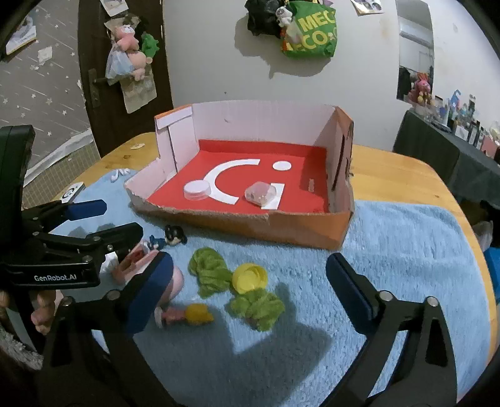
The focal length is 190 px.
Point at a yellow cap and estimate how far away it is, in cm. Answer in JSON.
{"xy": [250, 277], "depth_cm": 15.6}
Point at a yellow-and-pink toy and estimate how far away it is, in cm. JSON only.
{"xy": [187, 314], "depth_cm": 13.1}
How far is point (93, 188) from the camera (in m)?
0.32
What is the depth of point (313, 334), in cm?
12.2
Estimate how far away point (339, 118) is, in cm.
24.2
